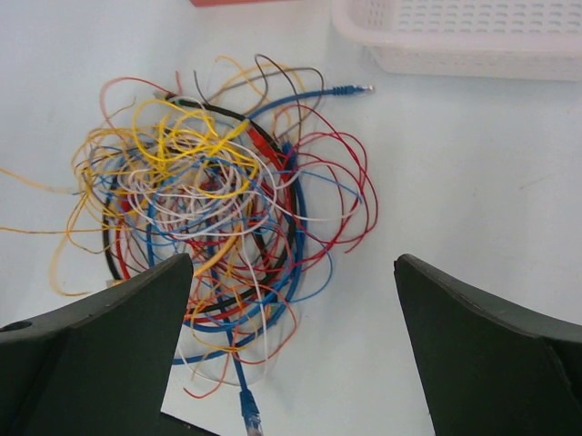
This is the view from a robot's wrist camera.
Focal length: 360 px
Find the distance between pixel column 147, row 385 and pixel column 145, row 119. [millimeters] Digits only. 419
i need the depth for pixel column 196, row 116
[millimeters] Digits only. 425
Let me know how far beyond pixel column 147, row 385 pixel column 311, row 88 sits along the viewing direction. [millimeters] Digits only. 296
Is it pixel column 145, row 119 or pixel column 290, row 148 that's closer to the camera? pixel column 290, row 148
